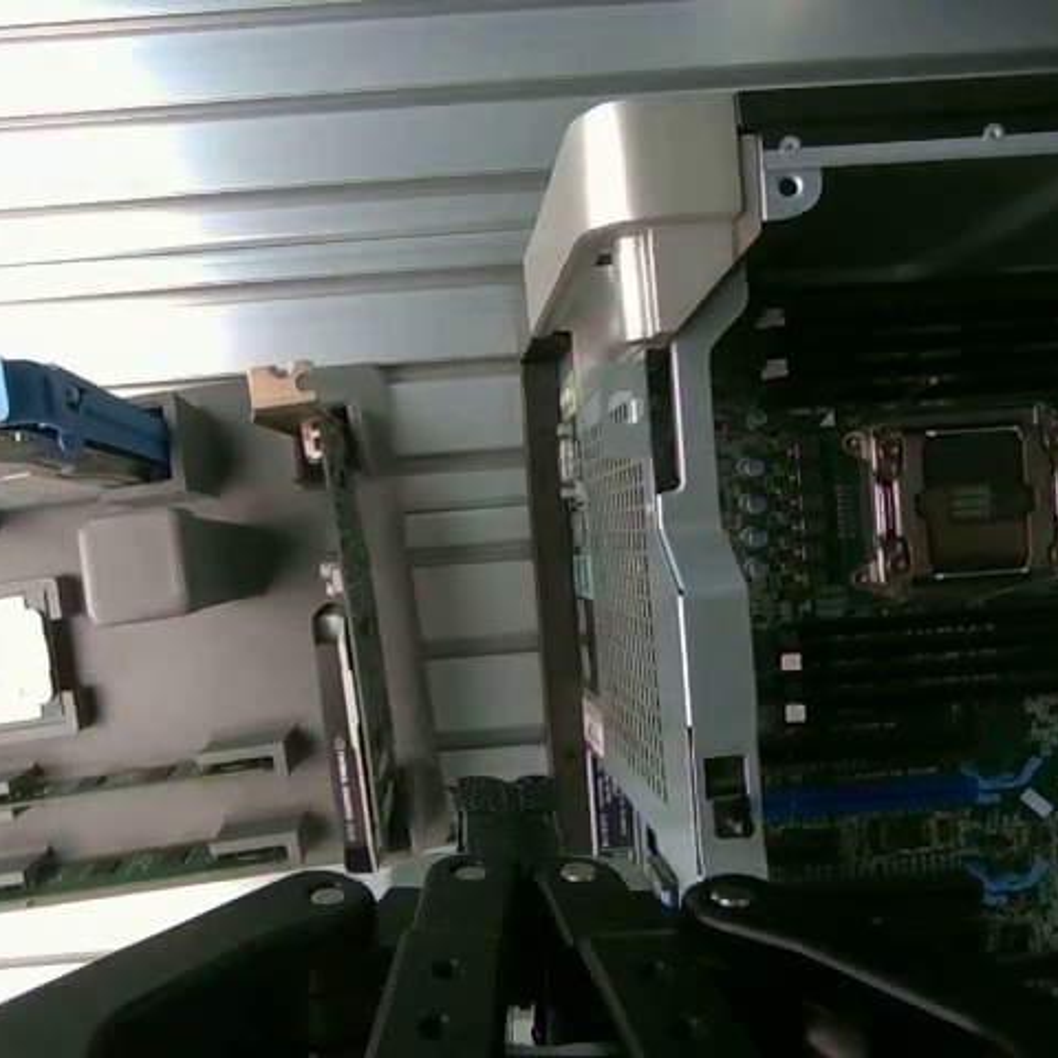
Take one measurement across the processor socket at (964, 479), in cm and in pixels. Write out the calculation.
Real size ~ 6.6 cm
Endpoints: (958, 416), (975, 576)
Apparent size = sqrt((975 - 958)**2 + (576 - 416)**2) = 161 px
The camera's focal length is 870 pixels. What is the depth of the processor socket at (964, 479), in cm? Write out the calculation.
Depth = focal length * real size / apparent size = 870 * 6.6 / 161 = 35.7 cm
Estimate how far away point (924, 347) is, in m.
0.355
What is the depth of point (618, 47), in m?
0.374
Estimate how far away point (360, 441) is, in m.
0.330
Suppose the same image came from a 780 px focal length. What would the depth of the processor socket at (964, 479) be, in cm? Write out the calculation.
Depth = focal length * real size / apparent size = 780 * 6.6 / 161 = 32.0 cm
